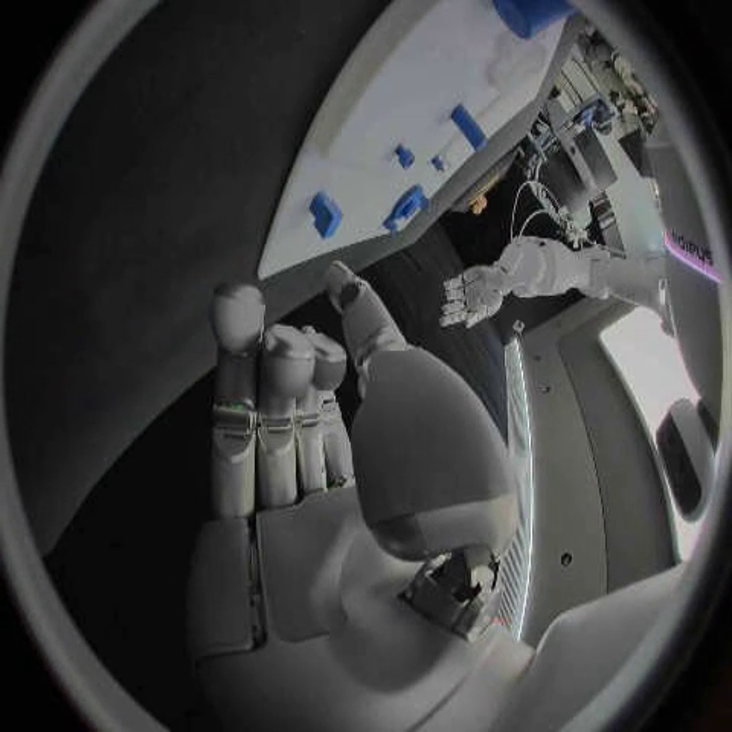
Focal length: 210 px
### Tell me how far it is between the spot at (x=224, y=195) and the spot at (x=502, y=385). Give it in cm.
Approx. 262.0 cm

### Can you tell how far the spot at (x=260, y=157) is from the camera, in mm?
Approx. 87 mm

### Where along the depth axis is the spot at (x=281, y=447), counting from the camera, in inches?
Approx. 3.3 in

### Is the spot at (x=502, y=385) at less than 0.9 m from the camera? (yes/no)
No

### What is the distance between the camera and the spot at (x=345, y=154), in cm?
Approx. 10.5 cm

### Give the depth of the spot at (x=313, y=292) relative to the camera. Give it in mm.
Approx. 352 mm

